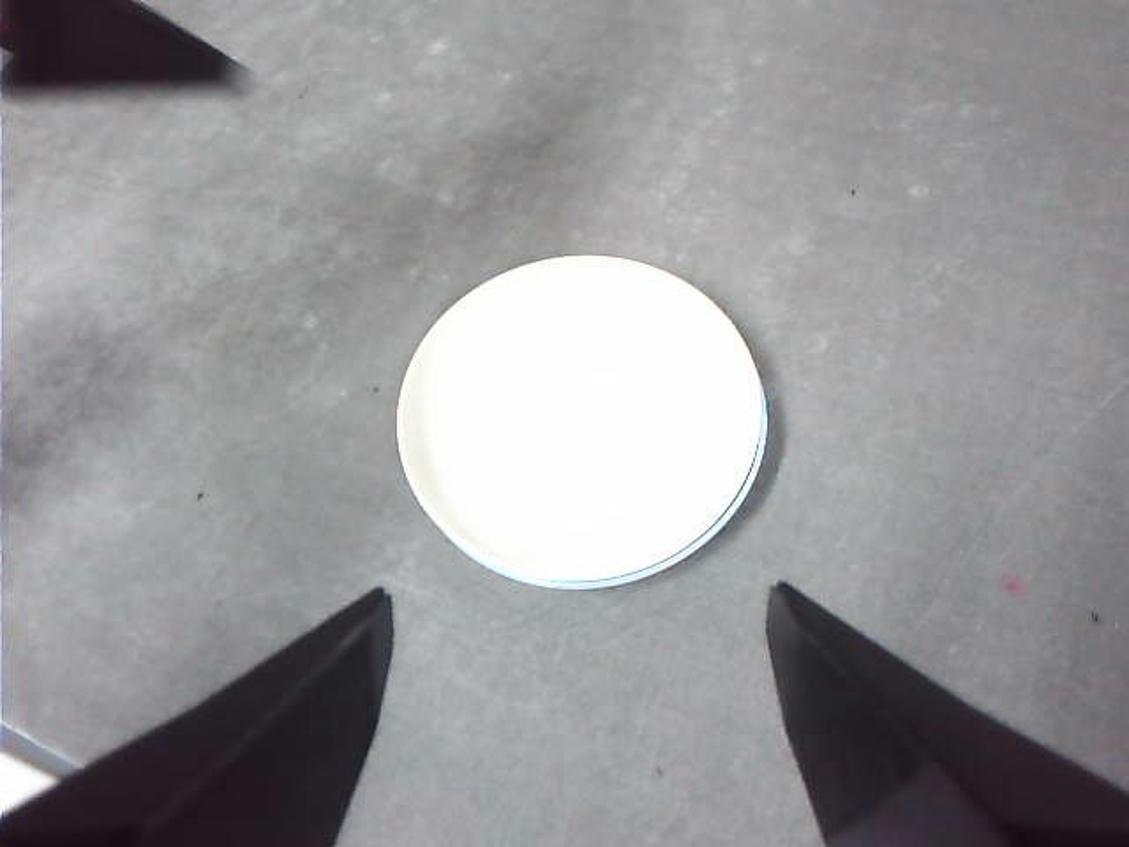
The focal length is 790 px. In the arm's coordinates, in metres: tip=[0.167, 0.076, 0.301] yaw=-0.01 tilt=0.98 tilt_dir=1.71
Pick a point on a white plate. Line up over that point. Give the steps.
White plate: at (583, 410)
Spot straight below the gripper: (704, 841)
Gap right in the picture: about -0.052 m
Gap up in the picture: about 0.226 m
Picture right, in the arm's axes = (cos(yaw), sin(yaw)) = (cos(-0.01), sin(-0.01)) = (1.000, -0.010)
Picture up, in the arm's axes = (-sin(yaw), cos(yaw)) = (0.010, 1.000)
Move = gap right * picture right + gap up * picture up = -0.052 * (1.000, -0.010) + 0.226 * (0.010, 1.000) = (-0.050, 0.227) m
New position = tip + move = (0.167, 0.076) + (-0.050, 0.227) = (0.117, 0.303) m
Distance to move = sqrt((-0.050)^2 + 0.227^2) = 0.232 m
Lined up already (within 0.02 m)? 0.232 >= 0.02, so no
